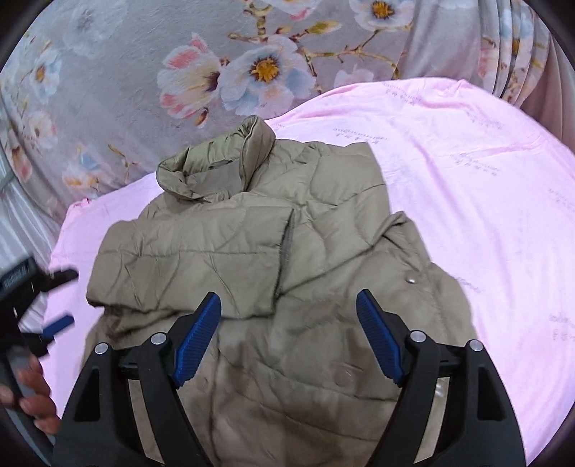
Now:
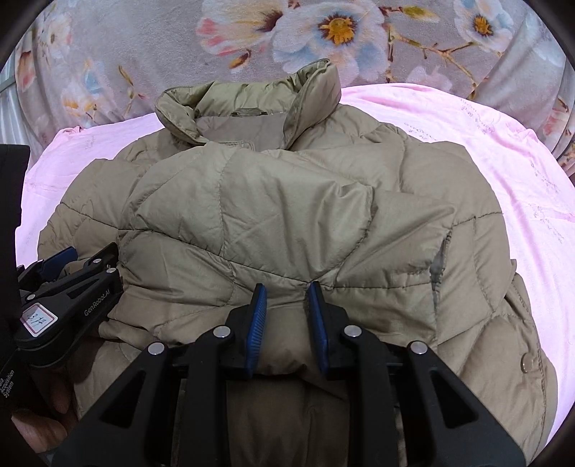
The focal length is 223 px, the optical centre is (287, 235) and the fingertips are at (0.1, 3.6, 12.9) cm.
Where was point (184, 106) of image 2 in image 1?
[175, 173]
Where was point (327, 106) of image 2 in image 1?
[264, 150]
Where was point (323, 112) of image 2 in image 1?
[263, 155]
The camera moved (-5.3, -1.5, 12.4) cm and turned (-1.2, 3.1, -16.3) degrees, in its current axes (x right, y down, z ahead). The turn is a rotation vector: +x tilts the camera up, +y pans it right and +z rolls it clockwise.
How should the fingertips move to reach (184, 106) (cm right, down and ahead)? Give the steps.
In image 1: (175, 173)
Lens distortion: too large to triangulate
Depth ≈ 22.2 cm
Right of the camera ≈ -12.9 cm
Down from the camera ≈ -16.0 cm
Offset = (right, down, depth) − fingertips = (-12.9, -16.0, 22.2) − (0.1, 3.6, 12.9) = (-13.0, -19.6, 9.3) cm
Between the fingers? no
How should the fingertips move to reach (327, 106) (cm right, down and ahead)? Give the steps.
In image 1: (264, 150)
Lens distortion: too large to triangulate
Depth ≈ 19.4 cm
Right of the camera ≈ 4.1 cm
Down from the camera ≈ -13.0 cm
Offset = (right, down, depth) − fingertips = (4.1, -13.0, 19.4) − (0.1, 3.6, 12.9) = (4.0, -16.6, 6.5) cm
Between the fingers? no
